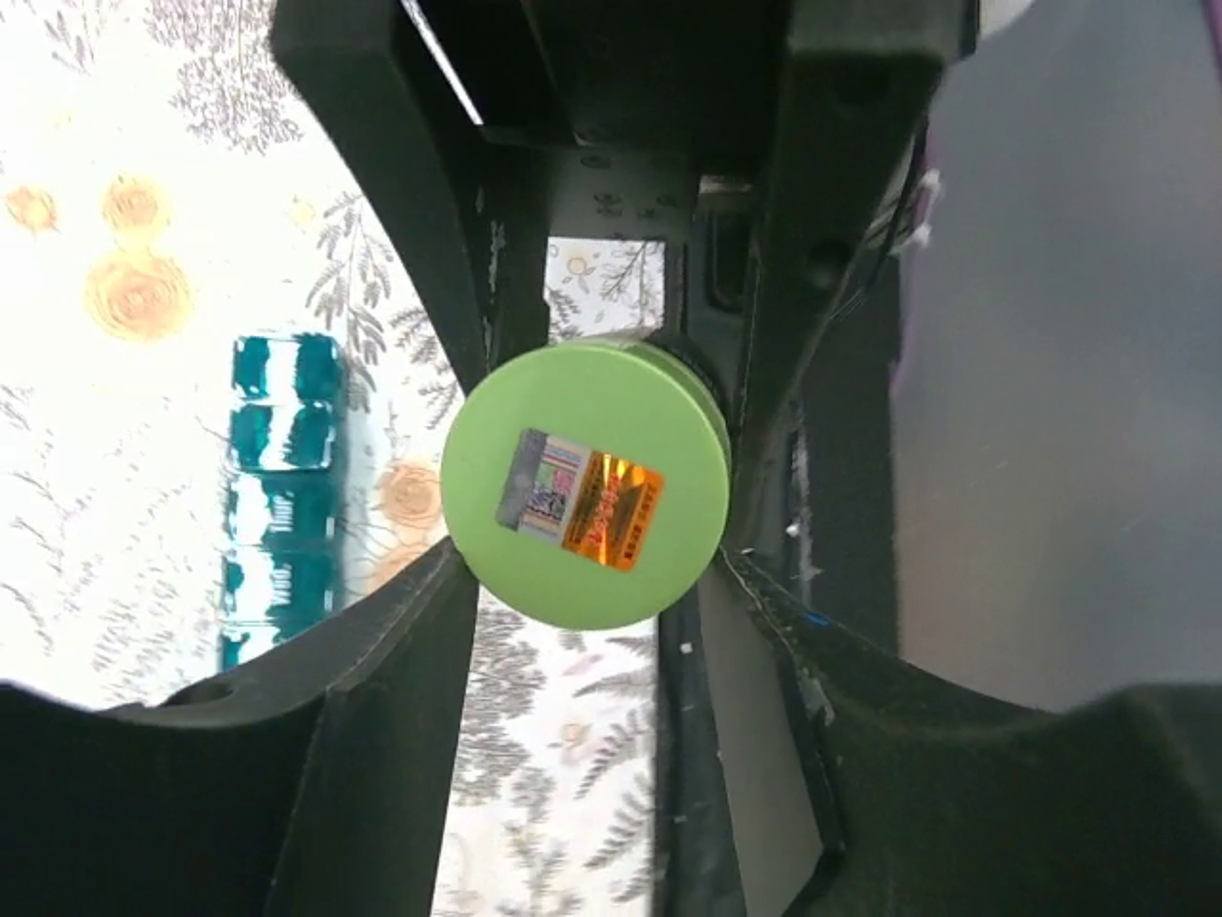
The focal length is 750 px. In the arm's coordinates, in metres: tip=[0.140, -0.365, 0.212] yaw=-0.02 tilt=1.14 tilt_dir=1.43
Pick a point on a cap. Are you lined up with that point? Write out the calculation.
Cap: at (587, 482)
Where the gripper would land if lowered vertically: (589, 555)
Error right in the picture: about -0.008 m
Error up in the picture: about 0.009 m
Picture right, in the arm's axes = (cos(yaw), sin(yaw)) = (cos(-0.02), sin(-0.02)) = (1.000, -0.020)
Picture up, in the arm's axes = (-sin(yaw), cos(yaw)) = (0.020, 1.000)
Move = error right * picture right + error up * picture up = -0.008 * (1.000, -0.020) + 0.009 * (0.020, 1.000) = (-0.008, 0.009) m
New position = tip + move = (0.140, -0.365) + (-0.008, 0.009) = (0.132, -0.356) m
Distance to move = sqrt((-0.008)^2 + 0.009^2) = 0.012 m
Lined up (within 0.02 m)? 0.012 < 0.02, so yes
